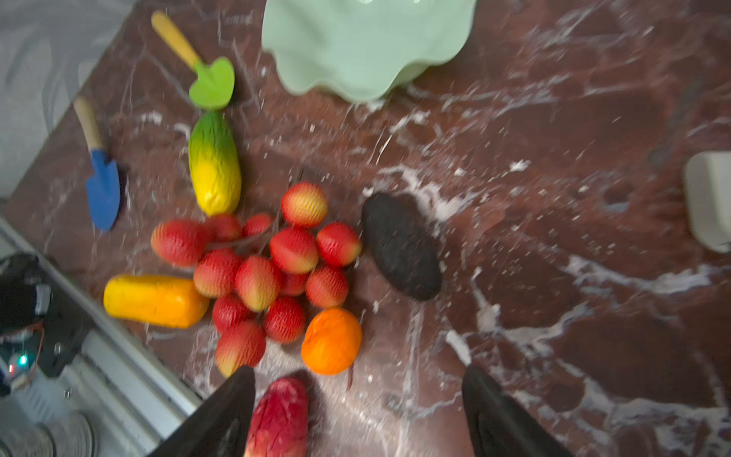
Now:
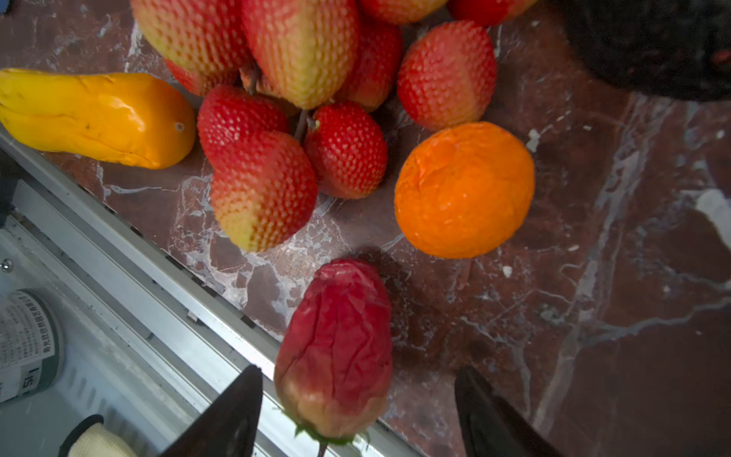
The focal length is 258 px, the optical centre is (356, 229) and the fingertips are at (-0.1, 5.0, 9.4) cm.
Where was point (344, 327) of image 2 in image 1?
[276, 418]
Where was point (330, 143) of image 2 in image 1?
[272, 320]
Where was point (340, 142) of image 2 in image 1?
[277, 319]
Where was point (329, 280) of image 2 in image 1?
[273, 391]
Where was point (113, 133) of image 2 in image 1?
[168, 312]
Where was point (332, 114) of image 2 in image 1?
[274, 306]
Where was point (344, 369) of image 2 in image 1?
[273, 441]
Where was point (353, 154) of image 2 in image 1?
[283, 324]
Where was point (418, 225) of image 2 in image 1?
[308, 360]
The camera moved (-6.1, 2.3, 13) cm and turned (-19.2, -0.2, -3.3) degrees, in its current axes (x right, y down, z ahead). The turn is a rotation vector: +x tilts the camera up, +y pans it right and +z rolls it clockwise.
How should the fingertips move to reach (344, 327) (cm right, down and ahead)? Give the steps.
Match in image 1: (276, 418)
Lens distortion: small
Without the rotation = (276, 418) rotated by (19.2, 0.2, 3.3) degrees = (282, 304)
Disparity in x = 282 - 344 = -62 px
Pixels from centre = 282 - 356 = -74 px
Depth = (focal length * move right - pixels from centre * move ahead) / disparity = (258 * (-6.1) - (-74) * 13) / (-62) = (-1573.8 - (-962)) / (-62) = -611.8 / (-62) = 9.9 cm
Right of the camera: about -0.4 cm
Down from the camera: about 3.5 cm
Offset = (right, down, depth) - fingertips = (-0.4, 3.5, 9.9) - (-0.1, 5.0, 9.4) = (-0.3, -1.5, 0.5) cm
Between the fingers? maybe
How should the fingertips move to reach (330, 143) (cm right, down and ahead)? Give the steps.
Match in image 1: (272, 320)
Lens distortion: small, but non-square pixels can throw off triangulation
Estimated depth: about 9.8 cm
Right of the camera: about -1.0 cm
Down from the camera: about -3.1 cm
Offset = (right, down, depth) - fingertips = (-1.0, -3.1, 9.8) - (-0.1, 5.0, 9.4) = (-0.9, -8.1, 0.4) cm
Between the fingers? no
